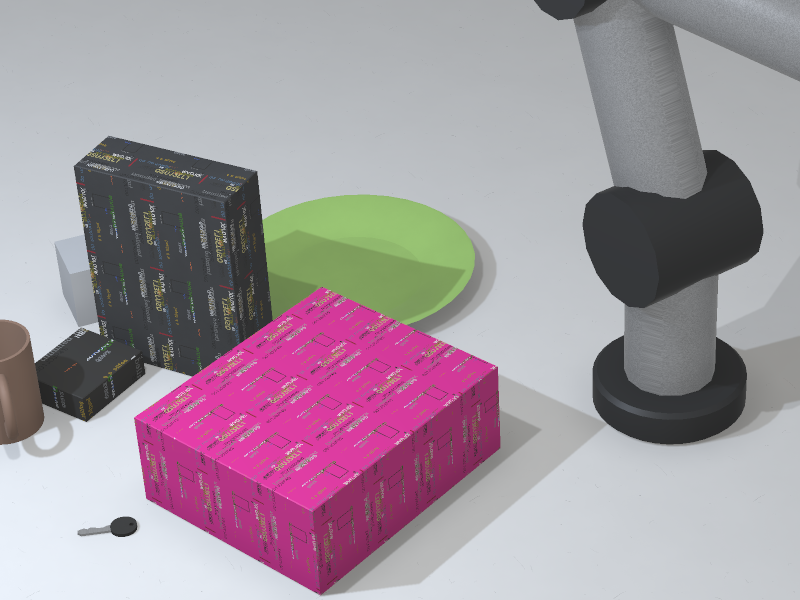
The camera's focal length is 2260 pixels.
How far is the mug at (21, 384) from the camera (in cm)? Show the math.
True size ≈ 10.5 cm
Edges: (21, 440), (22, 325)
Size in the image = √((22 − 21)² + (440 − 325)²) = 115 px
Depth = focal length × true size ÷ size in the image = 2260 × 10.5 ÷ 115 = 206.3 cm
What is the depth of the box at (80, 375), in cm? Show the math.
True size ≈ 9.2 cm
Edges: (46, 404), (121, 343)
Size in the image = √((121 − 46)² + (404 − 343)²) = 97 px
Depth = focal length × true size ÷ size in the image = 2260 × 9.2 ÷ 97 = 214.4 cm
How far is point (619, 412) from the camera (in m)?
2.009
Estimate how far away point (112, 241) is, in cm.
207.7
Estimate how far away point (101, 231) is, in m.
2.076
